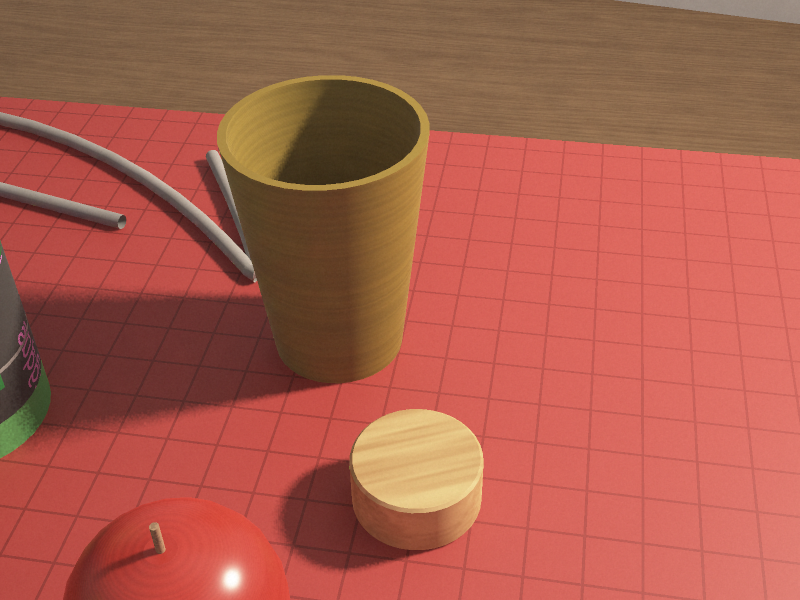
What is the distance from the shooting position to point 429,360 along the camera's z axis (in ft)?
1.327

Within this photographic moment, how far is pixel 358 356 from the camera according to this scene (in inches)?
15.22

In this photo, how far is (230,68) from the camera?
226.6 centimetres

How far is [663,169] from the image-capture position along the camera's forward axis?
0.498 metres

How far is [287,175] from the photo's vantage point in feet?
1.282

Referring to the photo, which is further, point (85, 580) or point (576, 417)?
point (576, 417)

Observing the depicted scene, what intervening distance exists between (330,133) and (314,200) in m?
0.067

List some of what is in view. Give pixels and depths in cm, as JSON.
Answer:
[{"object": "cup", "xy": [329, 232], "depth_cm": 33.7}]

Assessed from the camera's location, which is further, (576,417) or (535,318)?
(535,318)

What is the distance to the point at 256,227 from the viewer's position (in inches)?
13.69

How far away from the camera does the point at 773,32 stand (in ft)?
7.703

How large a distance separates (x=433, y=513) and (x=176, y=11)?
2.338m

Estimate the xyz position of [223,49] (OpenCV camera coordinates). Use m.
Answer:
(-0.394, -0.558, 2.330)

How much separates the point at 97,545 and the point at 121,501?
7.7 cm

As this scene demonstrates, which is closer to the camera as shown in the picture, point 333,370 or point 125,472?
point 125,472

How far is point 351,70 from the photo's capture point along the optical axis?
2.251m

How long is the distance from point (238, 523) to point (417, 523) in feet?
0.213

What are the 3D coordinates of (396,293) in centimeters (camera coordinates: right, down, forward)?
(-0.1, -0.2, 37.6)
